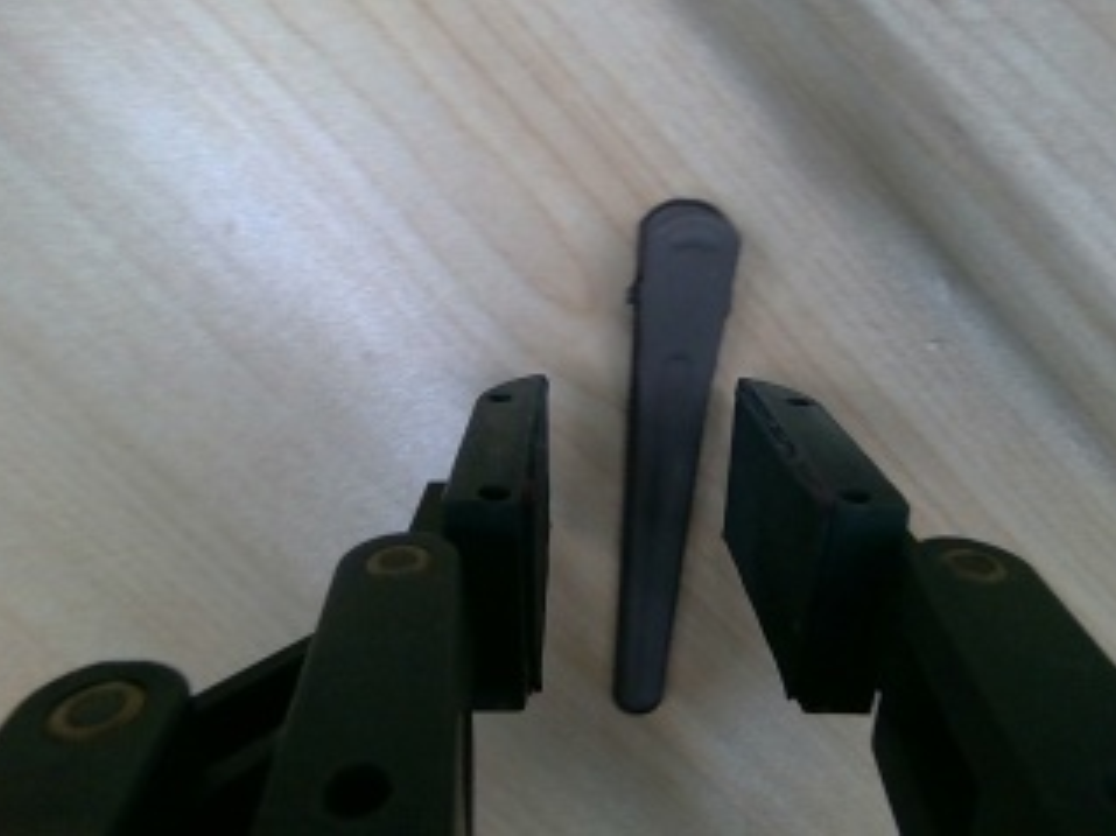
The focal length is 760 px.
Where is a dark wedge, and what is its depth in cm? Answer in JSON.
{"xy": [669, 456], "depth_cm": 10.6}
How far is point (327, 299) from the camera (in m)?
0.11
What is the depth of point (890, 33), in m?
0.10
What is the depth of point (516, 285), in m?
0.11
